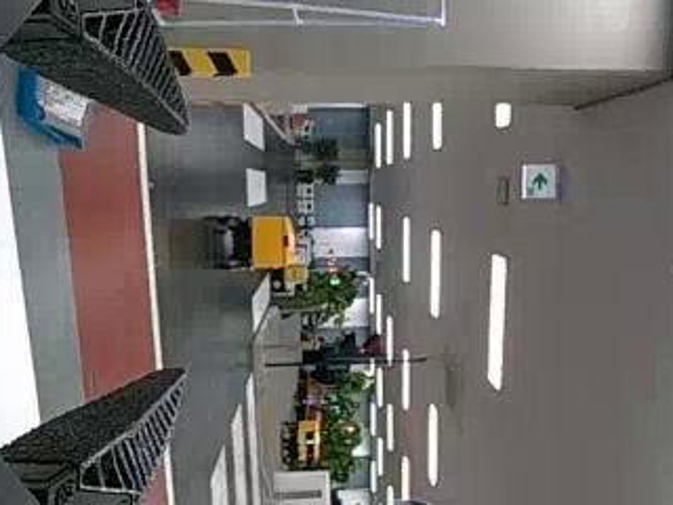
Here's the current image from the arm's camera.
**Question:** Let me know the depth of the surface at (631, 114).
A: 2.3 m
B: 3.5 m
C: 0.9 m
D: 1.5 m
**Answer:** A

**Question:** Find the depth of the green-and-white sign near (539, 182).
A: 3.0 m
B: 5.9 m
C: 4.2 m
D: 8.4 m
**Answer:** A

**Question:** Please report the distance between the lens and the surface at (188, 457).
A: 17.6 m
B: 8.1 m
C: 3.7 m
D: 1.7 m
**Answer:** C

**Question:** Compute the depth of the surface at (455, 83) in camera coordinates.
A: 0.5 m
B: 2.2 m
C: 1.0 m
**Answer:** B

**Question:** Find which of the surface at (533, 373) and the surface at (411, 480) lies farther from the camera.
A: the surface at (533, 373)
B: the surface at (411, 480)
**Answer:** B

**Question:** Along the viewing direction, how far away is the surface at (510, 301)?
A: 6.4 m
B: 4.0 m
**Answer:** B

**Question:** Tell me how far into the scene the surface at (194, 243) sits, measured from the camera.
A: 4.1 m
B: 6.2 m
**Answer:** A

